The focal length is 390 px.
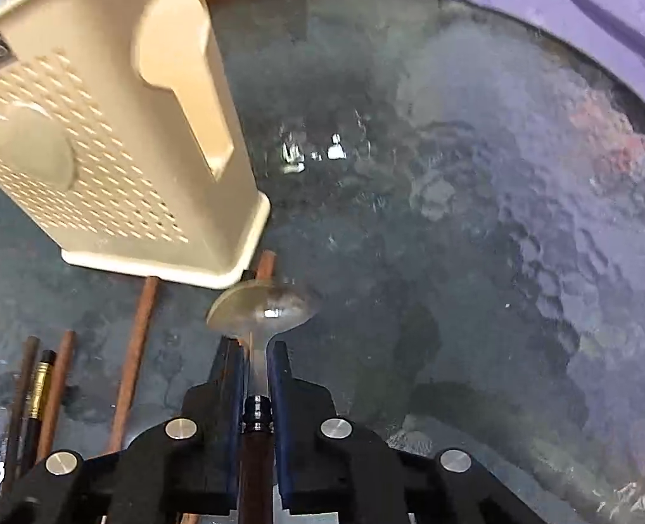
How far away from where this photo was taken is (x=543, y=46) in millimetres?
301

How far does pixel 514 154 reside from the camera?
0.218 m

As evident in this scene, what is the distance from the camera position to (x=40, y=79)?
0.088 metres

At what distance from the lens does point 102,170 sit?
0.128 metres

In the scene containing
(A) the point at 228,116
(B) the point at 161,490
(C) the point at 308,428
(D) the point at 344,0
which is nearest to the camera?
(B) the point at 161,490

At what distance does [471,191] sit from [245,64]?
0.246m

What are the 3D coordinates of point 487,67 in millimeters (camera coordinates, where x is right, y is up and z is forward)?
(147, 159, 280)

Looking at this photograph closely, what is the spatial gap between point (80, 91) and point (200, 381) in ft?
0.418

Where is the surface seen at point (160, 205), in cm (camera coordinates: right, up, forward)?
(-6.3, 2.2, 14.2)

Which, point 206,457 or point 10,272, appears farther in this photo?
point 10,272

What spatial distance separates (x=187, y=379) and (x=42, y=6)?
15.6cm

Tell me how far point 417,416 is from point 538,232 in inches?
4.53

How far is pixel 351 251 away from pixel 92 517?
0.523 ft

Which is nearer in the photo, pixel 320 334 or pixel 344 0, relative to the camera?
pixel 320 334

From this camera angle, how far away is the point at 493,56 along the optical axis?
291 millimetres

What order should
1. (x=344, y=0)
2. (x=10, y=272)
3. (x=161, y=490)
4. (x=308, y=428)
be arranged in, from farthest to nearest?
1. (x=344, y=0)
2. (x=10, y=272)
3. (x=308, y=428)
4. (x=161, y=490)

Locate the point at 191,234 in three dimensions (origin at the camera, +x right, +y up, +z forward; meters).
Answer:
(-0.055, 0.011, 0.158)

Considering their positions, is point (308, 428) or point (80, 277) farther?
point (80, 277)

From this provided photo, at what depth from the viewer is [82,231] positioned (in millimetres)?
177

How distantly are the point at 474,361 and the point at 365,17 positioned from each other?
0.372 m

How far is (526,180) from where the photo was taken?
0.674 ft

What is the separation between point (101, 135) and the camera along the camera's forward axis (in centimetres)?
10.9

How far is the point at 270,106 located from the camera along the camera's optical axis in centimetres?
27.7
